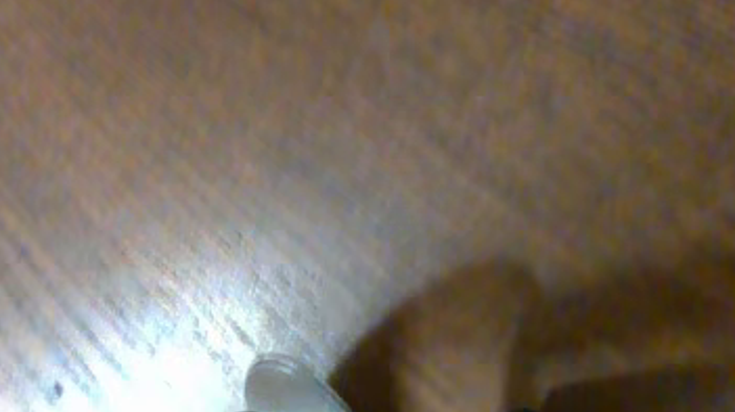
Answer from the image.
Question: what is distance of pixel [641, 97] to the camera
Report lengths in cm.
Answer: Its depth is about 8.5 cm.

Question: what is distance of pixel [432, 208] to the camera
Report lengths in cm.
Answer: Its depth is about 10.1 cm.

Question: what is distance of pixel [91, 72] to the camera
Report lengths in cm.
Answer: Its depth is about 13.2 cm.

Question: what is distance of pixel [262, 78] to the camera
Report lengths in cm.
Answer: Its depth is about 11.3 cm.

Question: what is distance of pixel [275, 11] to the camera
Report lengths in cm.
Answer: Its depth is about 11.0 cm.

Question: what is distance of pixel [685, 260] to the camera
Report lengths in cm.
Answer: Its depth is about 8.5 cm.

